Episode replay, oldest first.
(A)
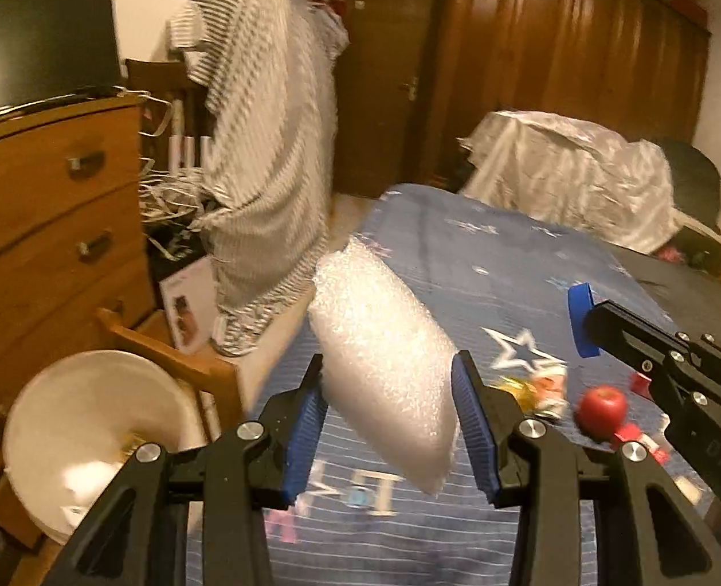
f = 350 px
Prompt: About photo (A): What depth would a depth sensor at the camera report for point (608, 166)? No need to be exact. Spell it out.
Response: One hundred thirty-five centimetres

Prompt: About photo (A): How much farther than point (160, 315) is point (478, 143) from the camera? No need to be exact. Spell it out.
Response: Sixty-six centimetres

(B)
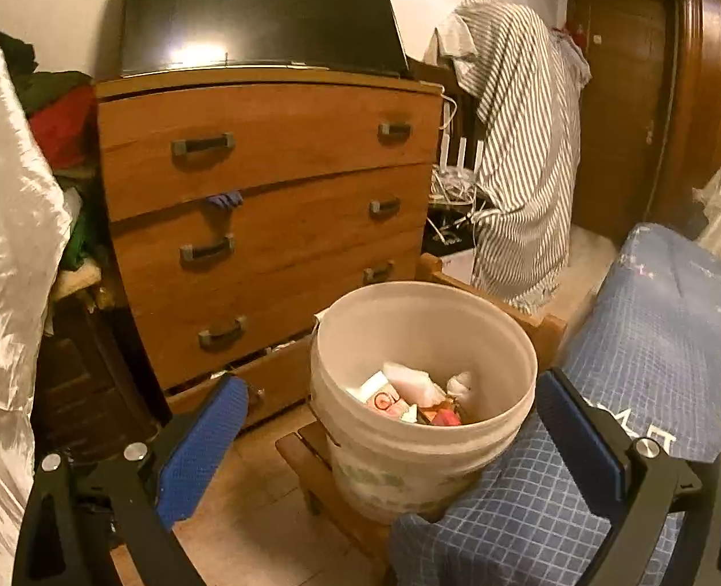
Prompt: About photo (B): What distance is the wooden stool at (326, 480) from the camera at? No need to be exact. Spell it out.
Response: Forty-five centimetres

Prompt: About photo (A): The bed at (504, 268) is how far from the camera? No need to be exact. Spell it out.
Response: Seventy-eight centimetres

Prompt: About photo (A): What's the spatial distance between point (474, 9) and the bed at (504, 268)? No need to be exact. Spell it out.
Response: One hundred seventy-eight centimetres

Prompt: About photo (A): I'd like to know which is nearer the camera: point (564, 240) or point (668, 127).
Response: Point (564, 240)

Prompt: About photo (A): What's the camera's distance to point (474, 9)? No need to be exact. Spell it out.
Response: One hundred forty-nine centimetres

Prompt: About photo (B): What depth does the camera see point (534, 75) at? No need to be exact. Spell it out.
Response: One hundred nine centimetres

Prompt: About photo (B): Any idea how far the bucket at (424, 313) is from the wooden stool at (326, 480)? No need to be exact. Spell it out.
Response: Twenty-seven centimetres

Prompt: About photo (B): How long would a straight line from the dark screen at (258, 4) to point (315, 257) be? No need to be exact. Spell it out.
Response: Sixty-three centimetres

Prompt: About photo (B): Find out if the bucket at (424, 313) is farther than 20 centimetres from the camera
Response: Yes

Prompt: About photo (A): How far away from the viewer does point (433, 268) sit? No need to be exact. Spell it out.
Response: Seventy-one centimetres

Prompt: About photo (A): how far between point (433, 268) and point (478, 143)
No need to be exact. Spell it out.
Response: One hundred twelve centimetres

